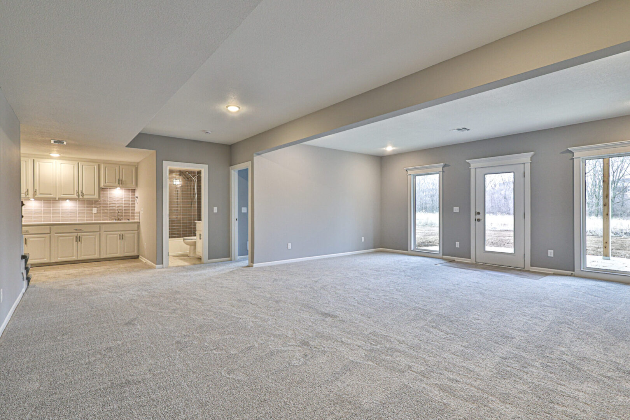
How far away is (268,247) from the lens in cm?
643

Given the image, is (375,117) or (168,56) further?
(375,117)

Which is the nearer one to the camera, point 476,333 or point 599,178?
point 476,333

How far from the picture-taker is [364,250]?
27.0 ft

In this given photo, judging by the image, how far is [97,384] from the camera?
6.80 feet

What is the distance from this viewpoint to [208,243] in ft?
22.1

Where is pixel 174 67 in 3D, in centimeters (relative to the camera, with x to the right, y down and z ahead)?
(-112, -113, 260)

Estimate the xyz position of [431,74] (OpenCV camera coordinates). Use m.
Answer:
(1.10, -1.29, 3.11)

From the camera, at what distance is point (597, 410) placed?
71.4 inches

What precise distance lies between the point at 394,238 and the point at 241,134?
4599 millimetres

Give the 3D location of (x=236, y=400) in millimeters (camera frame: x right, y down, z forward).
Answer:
(-452, 1100, 1887)

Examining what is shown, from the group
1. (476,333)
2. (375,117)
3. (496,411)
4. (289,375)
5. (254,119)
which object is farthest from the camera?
(254,119)

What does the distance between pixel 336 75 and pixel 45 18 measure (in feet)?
7.52

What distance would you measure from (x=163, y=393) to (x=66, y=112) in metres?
3.48

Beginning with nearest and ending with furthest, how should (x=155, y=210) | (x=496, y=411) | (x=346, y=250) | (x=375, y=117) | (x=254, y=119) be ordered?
(x=496, y=411) → (x=375, y=117) → (x=254, y=119) → (x=155, y=210) → (x=346, y=250)

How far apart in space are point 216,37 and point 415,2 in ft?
4.37

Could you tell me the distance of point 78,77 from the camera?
2.83 meters

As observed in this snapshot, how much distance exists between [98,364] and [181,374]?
26.4 inches

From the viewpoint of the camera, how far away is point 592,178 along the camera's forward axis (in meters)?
5.32

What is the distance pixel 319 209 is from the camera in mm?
7332

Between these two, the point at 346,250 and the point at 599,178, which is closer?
the point at 599,178

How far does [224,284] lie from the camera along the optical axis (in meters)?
4.75

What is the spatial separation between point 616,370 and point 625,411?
1.91ft
